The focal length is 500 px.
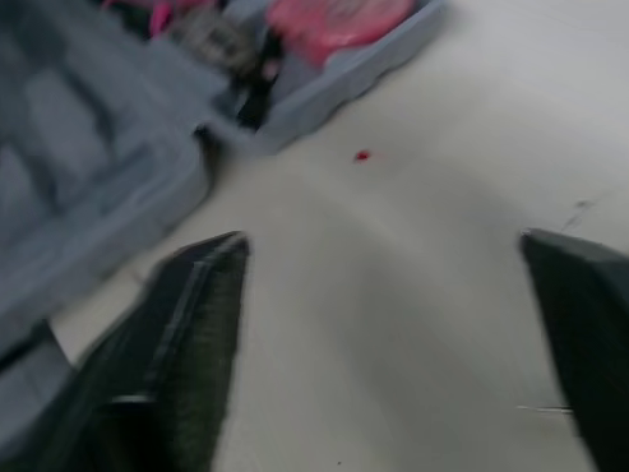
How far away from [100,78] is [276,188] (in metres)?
0.086

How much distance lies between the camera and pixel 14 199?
171 millimetres

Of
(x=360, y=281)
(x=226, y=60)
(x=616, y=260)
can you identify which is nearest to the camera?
(x=616, y=260)

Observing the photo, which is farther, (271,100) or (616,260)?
(271,100)

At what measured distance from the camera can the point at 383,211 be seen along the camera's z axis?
17.4 cm

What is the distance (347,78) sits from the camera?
0.183 meters

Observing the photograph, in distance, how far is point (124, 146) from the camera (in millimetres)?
185

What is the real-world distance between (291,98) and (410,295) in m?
0.082

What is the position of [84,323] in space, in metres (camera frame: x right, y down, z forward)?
(-0.075, 0.028, 0.165)

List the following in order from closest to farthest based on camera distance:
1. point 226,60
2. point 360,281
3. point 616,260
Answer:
point 616,260, point 360,281, point 226,60

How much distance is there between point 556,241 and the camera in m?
0.087

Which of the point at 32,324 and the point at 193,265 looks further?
the point at 32,324

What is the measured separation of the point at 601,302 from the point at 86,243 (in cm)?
14.1

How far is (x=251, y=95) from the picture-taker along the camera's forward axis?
19.4cm

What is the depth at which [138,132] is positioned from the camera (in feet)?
0.611

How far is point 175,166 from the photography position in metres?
0.170

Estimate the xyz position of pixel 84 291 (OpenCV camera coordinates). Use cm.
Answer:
(-7.5, 1.8, 16.7)

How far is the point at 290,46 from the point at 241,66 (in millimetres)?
24

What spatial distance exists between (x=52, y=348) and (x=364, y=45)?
156 millimetres

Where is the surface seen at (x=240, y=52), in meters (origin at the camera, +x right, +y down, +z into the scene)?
(-0.029, -0.073, 0.197)

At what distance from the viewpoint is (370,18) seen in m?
0.190

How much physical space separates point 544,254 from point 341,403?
0.233 ft

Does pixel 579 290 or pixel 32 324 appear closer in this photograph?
pixel 579 290
